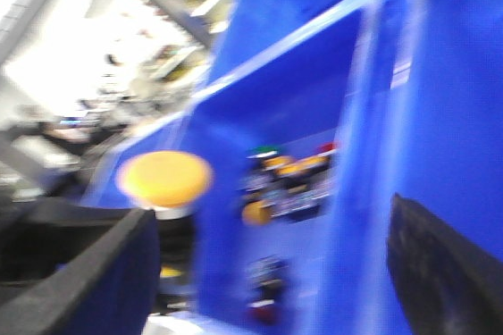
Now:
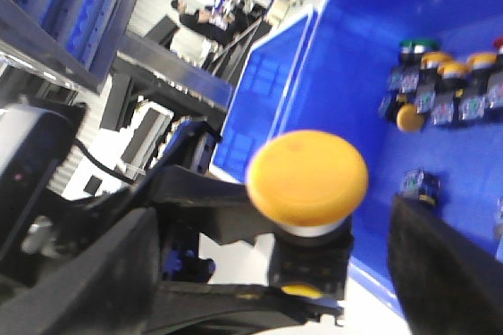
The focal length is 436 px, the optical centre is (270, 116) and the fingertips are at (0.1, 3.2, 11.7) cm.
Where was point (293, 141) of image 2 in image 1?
[157, 156]
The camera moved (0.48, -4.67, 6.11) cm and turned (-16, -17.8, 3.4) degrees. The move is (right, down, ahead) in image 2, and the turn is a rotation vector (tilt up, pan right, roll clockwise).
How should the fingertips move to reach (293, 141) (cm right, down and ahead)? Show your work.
In image 1: (157, 156)
Lens distortion: small
With the camera's turn undone = (157, 156) rotated by (16, 17.8, -3.4) degrees = (294, 35)
Disparity in y = 35 − 141 = -106 px
Pixels from centre = 35 − 116 = -81 px
Depth = (focal length × move down − pixels from centre × move ahead) ÷ disparity = (436 × (-4.67) − (-81) × 6.11) ÷ (-106) = (-2036.12 − (-494.91)) ÷ (-106) = -1541.21 ÷ (-106) = 14.5 cm
Right of the camera = (x − centre x) × depth ÷ focal length = (293 − 270) × 14.5 ÷ 436 = 0.8 cm
Down from the camera = (y − centre y) × depth ÷ focal length = (141 − 116) × 14.5 ÷ 436 = 0.8 cm
From the fingertips = (right, down, depth) − fingertips = (0.8, 0.8, 14.5) − (0.1, 3.2, 11.7) = (0.7, -2.4, 2.8) cm
If I closed now, would that point be between the fingertips? no
